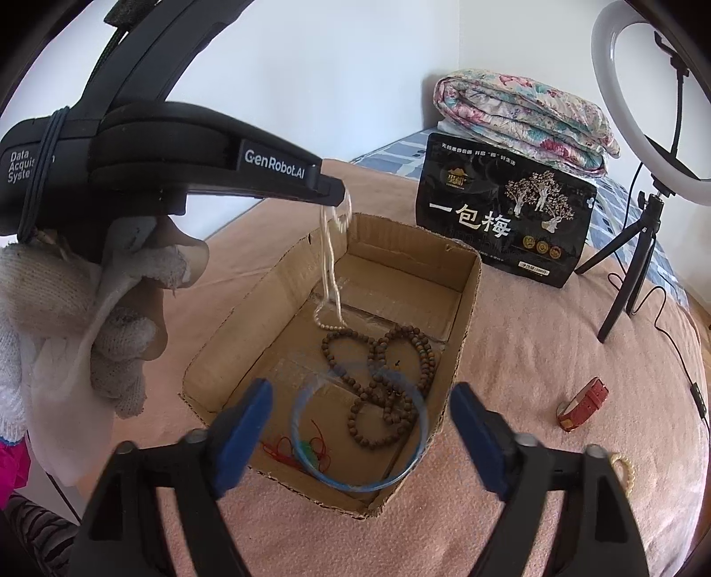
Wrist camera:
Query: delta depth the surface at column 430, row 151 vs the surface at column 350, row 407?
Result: About 8.5 centimeters.
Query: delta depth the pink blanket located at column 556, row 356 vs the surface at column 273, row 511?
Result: About 7.7 centimeters.
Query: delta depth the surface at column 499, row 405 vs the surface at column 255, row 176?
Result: About 15.1 centimeters.
